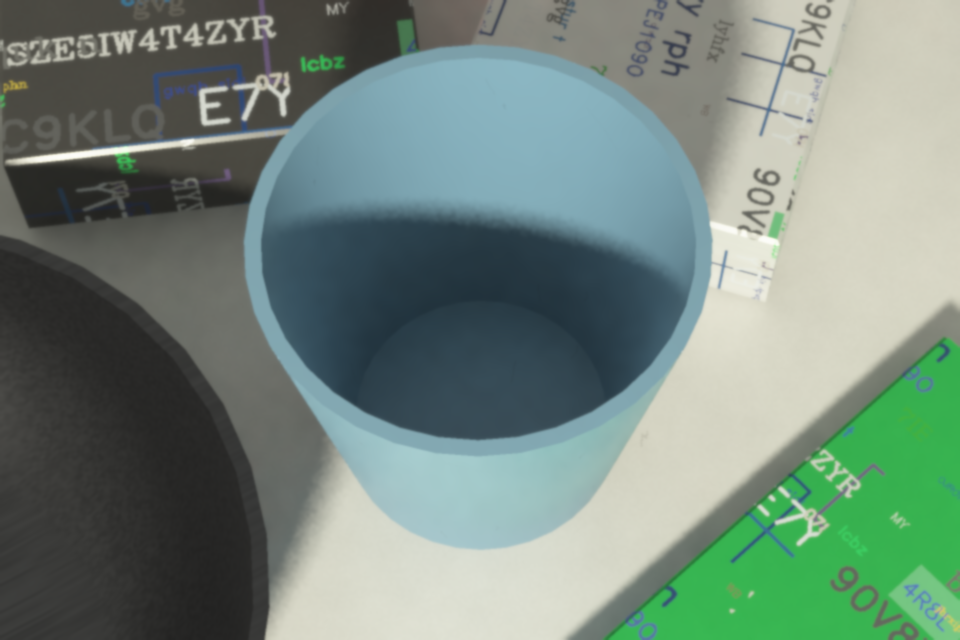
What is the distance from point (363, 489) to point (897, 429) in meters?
0.112

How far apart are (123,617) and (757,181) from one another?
0.521 feet

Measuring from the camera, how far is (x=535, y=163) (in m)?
0.417

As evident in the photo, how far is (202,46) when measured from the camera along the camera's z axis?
45.7 cm

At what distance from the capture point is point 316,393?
36.4cm

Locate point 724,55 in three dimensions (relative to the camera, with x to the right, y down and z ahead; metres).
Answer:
(0.053, -0.058, 0.457)

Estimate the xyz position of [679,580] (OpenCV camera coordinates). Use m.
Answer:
(0.040, 0.052, 0.421)

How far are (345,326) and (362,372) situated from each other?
0.060ft

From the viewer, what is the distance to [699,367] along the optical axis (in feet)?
1.487

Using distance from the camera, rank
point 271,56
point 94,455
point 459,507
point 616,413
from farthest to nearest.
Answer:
1. point 271,56
2. point 94,455
3. point 459,507
4. point 616,413

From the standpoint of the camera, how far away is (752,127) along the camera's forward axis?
1.472ft

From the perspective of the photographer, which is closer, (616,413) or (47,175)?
(616,413)

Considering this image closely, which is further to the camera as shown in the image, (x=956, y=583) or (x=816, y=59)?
(x=816, y=59)

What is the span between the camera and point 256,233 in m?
0.378

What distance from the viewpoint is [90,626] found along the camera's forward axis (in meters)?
0.423

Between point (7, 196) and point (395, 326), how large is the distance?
9.6 cm

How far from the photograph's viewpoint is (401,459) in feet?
1.214
